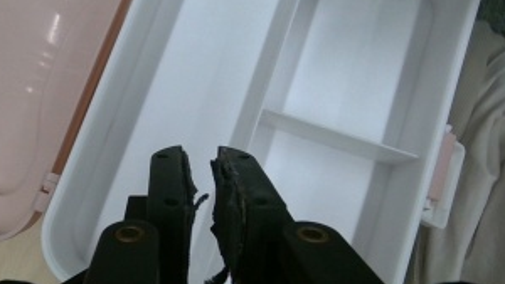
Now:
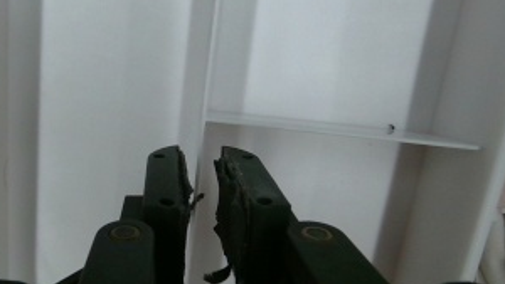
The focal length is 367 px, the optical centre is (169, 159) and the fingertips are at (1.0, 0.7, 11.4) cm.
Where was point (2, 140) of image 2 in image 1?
[113, 105]
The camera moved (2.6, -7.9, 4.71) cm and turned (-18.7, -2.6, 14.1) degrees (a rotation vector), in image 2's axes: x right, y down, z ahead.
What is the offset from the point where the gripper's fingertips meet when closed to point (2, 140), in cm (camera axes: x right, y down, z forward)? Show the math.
Same point in image 1: (113, 105)
Lens distortion: small
Corrected for the turn = (113, 105) rotated by (18.7, 2.6, -14.1) degrees = (97, -11)
Shift in y = -11 - 140 = -151 px
Pixels from centre = -11 - 159 = -170 px
Depth = (focal length × move down - pixels from centre × move ahead) / shift = (367 × (-7.9) - (-170) × 4.71) / (-151) = (-2899.3 - (-800.7)) / (-151) = -2098.6 / (-151) = 13.9 cm
Right of the camera = (x - centre x) × depth / focal length = (2 - 169) × 13.9 / 367 = -6.3 cm
Down from the camera = (y - centre y) × depth / focal length = (140 - 159) × 13.9 / 367 = -0.7 cm
From the fingertips = (right, down, depth) - fingertips = (-6.3, -0.7, 13.9) - (1.0, 0.7, 11.4) = (-7.3, -1.4, 2.5) cm
Would closing now pinch that exact spot? no
